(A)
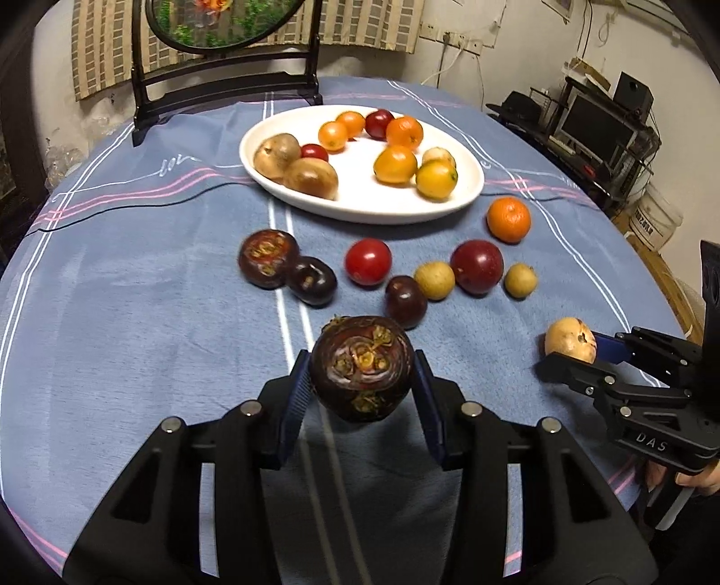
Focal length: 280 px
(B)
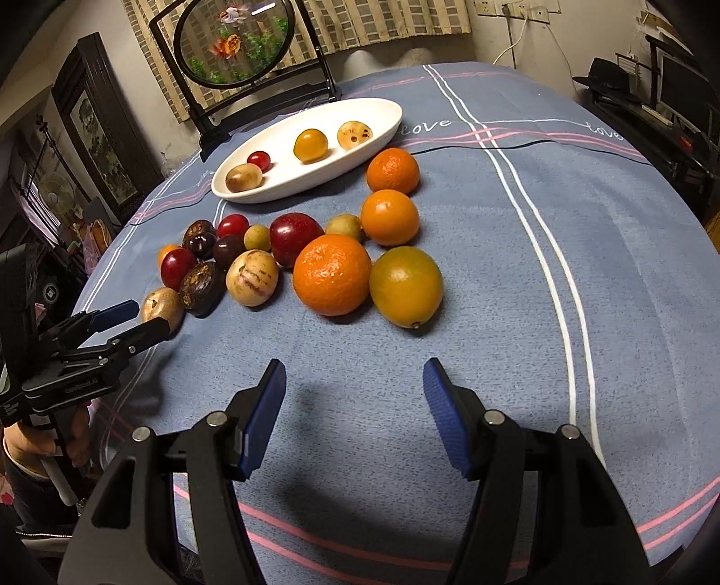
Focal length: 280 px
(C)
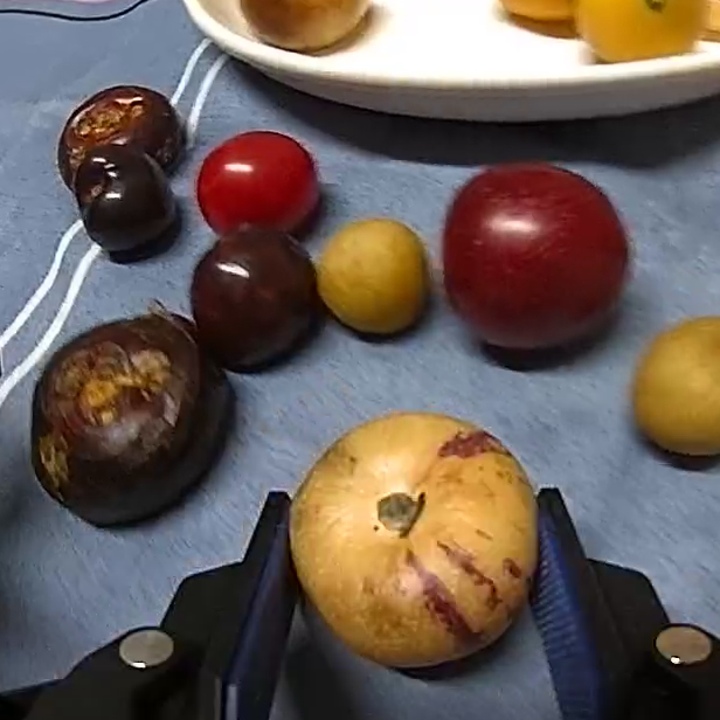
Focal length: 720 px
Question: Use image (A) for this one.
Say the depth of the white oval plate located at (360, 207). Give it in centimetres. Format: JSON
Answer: {"answer_cm": 18.3}

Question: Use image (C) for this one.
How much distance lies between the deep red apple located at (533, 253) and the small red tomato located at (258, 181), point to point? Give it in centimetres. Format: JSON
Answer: {"answer_cm": 7.7}

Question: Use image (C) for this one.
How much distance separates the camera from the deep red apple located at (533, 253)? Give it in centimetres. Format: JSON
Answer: {"answer_cm": 13.0}

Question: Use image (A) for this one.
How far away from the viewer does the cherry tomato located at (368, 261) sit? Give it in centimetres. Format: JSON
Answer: {"answer_cm": 17.0}

